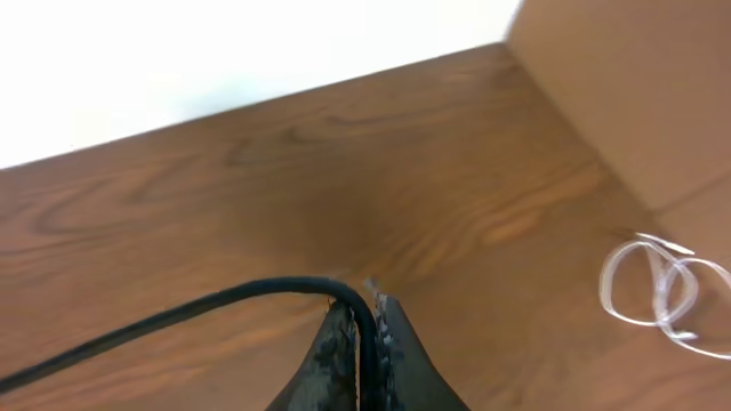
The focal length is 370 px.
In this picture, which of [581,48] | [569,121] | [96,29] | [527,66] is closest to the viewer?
[96,29]

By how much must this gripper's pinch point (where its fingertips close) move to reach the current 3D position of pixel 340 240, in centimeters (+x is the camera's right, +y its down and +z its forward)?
(-2.8, 1.3, 39.6)

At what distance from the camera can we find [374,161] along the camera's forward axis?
55.3 centimetres

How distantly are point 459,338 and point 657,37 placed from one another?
0.46m

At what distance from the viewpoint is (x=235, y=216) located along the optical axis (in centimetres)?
49.5

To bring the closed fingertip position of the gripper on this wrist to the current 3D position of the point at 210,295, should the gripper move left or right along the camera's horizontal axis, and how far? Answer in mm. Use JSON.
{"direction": "left", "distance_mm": 181}

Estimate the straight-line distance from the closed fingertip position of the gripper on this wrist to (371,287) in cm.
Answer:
35.4

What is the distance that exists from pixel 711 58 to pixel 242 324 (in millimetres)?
627

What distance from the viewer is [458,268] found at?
48.4cm

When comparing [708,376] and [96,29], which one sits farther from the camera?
[708,376]

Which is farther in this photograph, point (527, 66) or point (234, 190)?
point (527, 66)

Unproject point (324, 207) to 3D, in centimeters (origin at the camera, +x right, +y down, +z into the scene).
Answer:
(-5.1, 0.5, 51.2)

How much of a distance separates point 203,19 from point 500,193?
452 millimetres

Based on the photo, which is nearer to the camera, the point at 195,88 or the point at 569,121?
the point at 195,88

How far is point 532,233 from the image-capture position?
517mm

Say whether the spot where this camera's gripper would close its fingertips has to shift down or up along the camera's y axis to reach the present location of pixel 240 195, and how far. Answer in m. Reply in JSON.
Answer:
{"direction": "up", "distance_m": 0.046}

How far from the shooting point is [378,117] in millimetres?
593

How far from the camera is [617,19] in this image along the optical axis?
50.3cm

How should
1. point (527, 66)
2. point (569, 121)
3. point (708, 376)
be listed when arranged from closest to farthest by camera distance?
point (708, 376) → point (569, 121) → point (527, 66)

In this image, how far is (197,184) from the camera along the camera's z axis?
51.2 centimetres

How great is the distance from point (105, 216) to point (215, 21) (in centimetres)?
28.6

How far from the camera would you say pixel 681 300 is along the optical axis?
48.6 centimetres

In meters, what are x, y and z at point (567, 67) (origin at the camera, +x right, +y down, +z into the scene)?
(0.336, -0.223, 0.602)

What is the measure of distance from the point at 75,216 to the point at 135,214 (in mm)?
73

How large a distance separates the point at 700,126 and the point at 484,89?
0.30 metres

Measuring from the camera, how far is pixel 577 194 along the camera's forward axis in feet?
1.82

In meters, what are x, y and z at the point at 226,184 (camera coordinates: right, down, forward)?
(-0.188, -0.027, 0.515)
